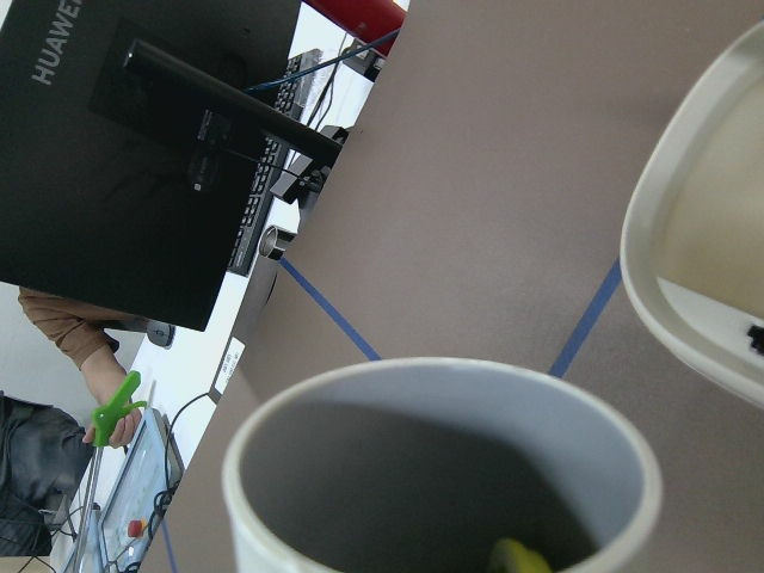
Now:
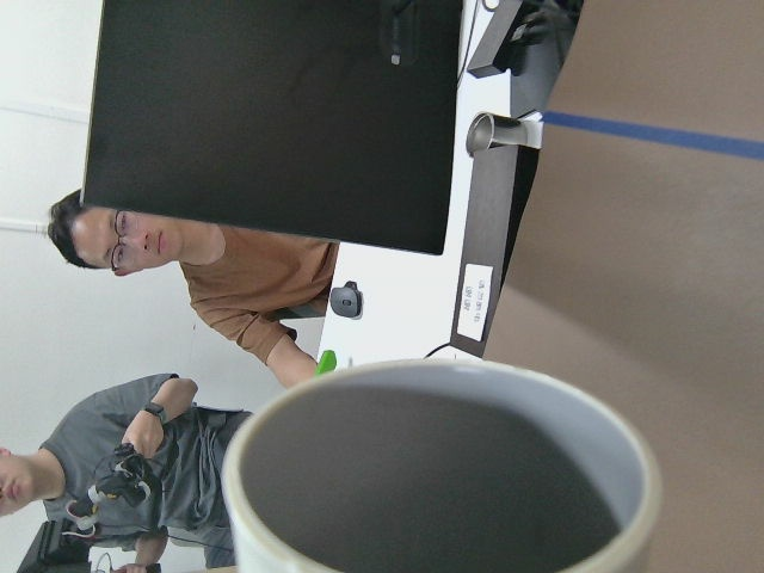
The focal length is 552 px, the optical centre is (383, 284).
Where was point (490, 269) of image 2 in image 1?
[243, 346]
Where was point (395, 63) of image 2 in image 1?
[197, 189]
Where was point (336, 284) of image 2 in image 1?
hidden
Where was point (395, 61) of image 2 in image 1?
[197, 188]
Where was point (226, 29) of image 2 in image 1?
[61, 150]
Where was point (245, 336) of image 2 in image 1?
[65, 339]
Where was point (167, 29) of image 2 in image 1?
[13, 143]
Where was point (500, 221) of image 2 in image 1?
[258, 314]
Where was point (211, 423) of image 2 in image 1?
[15, 415]
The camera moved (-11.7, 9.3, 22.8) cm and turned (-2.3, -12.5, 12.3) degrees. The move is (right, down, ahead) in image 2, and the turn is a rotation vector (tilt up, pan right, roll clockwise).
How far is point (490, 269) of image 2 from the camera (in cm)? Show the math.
In image 1: (243, 346)
Lens distortion: small
Without the rotation = (243, 346) rotated by (2.3, 12.5, -12.3) degrees = (379, 337)
Shift in x = 379 - 490 = -111 px
Pixels from centre = 379 - 383 = -4 px
Depth = (focal length · move right - pixels from centre · move ahead) / shift = (552 · (-11.7) - (-4) · 22.8) / (-111) = (-6458.4 - (-91.2)) / (-111) = -6367.2 / (-111) = 57.4 cm
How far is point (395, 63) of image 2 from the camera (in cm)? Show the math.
In image 1: (197, 189)
Lens distortion: small
Without the rotation = (197, 189) rotated by (2.3, 12.5, -12.3) degrees = (305, 199)
Shift in y = 199 - 63 = 136 px
Pixels from centre = 199 - 284 = -85 px
Depth = (focal length · move down - pixels from centre · move ahead) / shift = (552 · 9.3 - (-85) · 22.8) / 136 = (5133.6 - (-1938)) / 136 = 7071.6 / 136 = 52.0 cm
